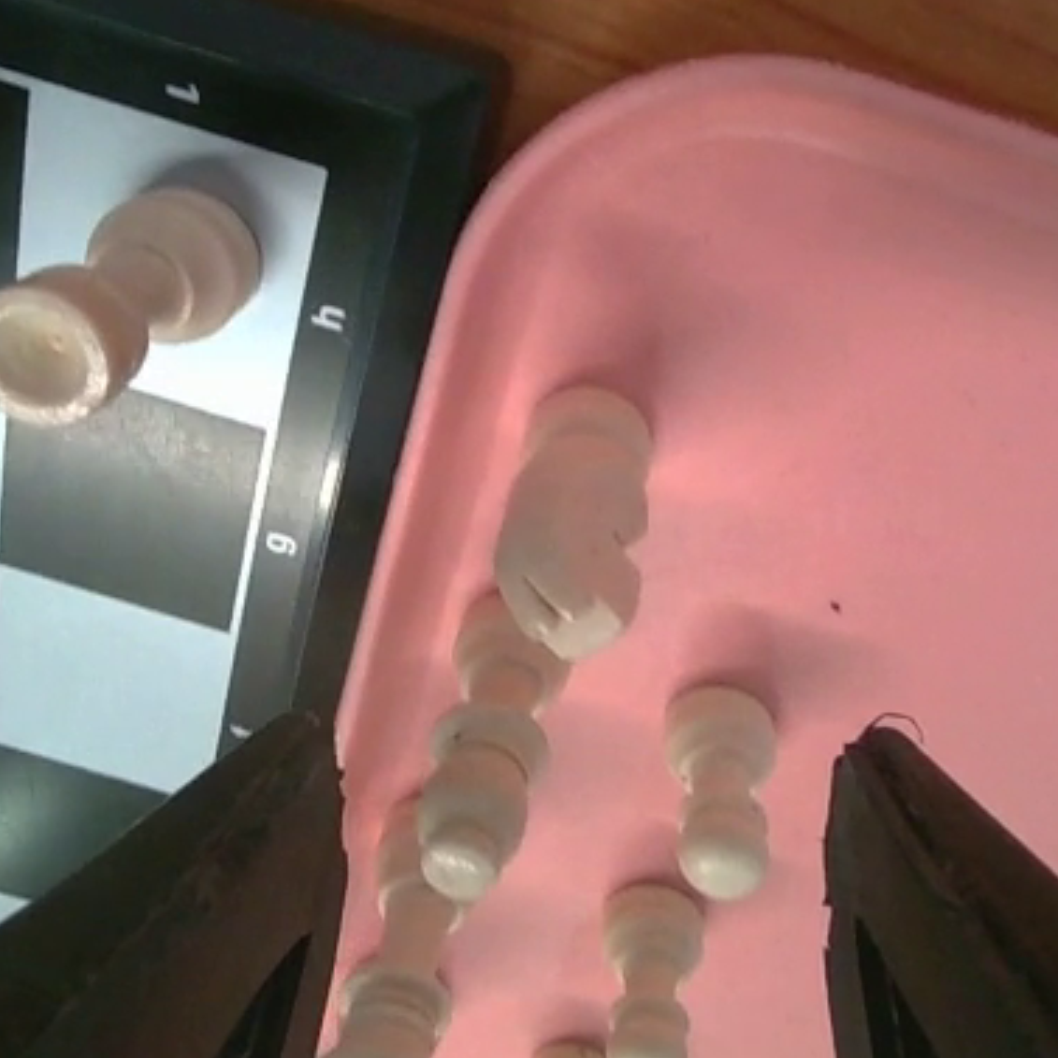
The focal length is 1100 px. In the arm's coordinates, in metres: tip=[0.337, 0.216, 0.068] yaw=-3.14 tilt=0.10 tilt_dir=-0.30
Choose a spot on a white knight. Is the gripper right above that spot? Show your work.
White knight: pixel (576, 537)
Going straight down, the gripper lands at: (612, 654)
Error right in the image ~ -0.004 m
Error up in the image ~ 0.010 m
Image right, in the arm's axes = (cos(yaw), sin(yaw)) = (cos(-3.14), sin(-3.14)) = (-1.000, -0.002)
Image up, in the arm's axes = (-sin(yaw), cos(yaw)) = (0.002, -1.000)
Move = error right * image right + error up * image up = -0.004 * (-1.000, -0.002) + 0.010 * (0.002, -1.000) = (0.004, -0.010) m
New position = tip + move = (0.337, 0.216) + (0.004, -0.010) = (0.341, 0.206) m
Length of the move = sqrt(0.004**2 + (-0.010)**2) = 0.011 m
Lined up (within 0.02 m)? 0.011 < 0.02, so yes
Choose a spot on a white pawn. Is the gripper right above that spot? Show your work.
White pawn: pixel (719, 789)
Going straight down, the gripper lands at: (612, 654)
Error right in the image ~ 0.013 m
Error up in the image ~ -0.036 m
Image right, in the arm's axes = (cos(yaw), sin(yaw)) = (cos(-3.14), sin(-3.14)) = (-1.000, -0.002)
Image up, in the arm's axes = (-sin(yaw), cos(yaw)) = (0.002, -1.000)
Move = error right * image right + error up * image up = 0.013 * (-1.000, -0.002) + (-0.036) * (0.002, -1.000) = (-0.013, 0.036) m
New position = tip + move = (0.337, 0.216) + (-0.013, 0.036) = (0.324, 0.252) m
Length of the move = sqrt((-0.013)**2 + 0.036**2) = 0.038 m
Lined up (within 0.02 m)? 0.038 >= 0.02, so no
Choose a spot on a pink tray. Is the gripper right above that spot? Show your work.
Pink tray: pixel (1031, 399)
Going straight down, the gripper lands at: (612, 654)
Error right in the image ~ 0.048 m
Error up in the image ~ 0.014 m
Image right, in the arm's axes = (cos(yaw), sin(yaw)) = (cos(-3.14), sin(-3.14)) = (-1.000, -0.002)
Image up, in the arm's axes = (-sin(yaw), cos(yaw)) = (0.002, -1.000)
Move = error right * image right + error up * image up = 0.048 * (-1.000, -0.002) + 0.014 * (0.002, -1.000) = (-0.048, -0.014) m
New position = tip + move = (0.337, 0.216) + (-0.048, -0.014) = (0.289, 0.202) m
Length of the move = sqrt((-0.048)**2 + (-0.014)**2) = 0.050 m
Lined up (within 0.02 m)? 0.050 >= 0.02, so no
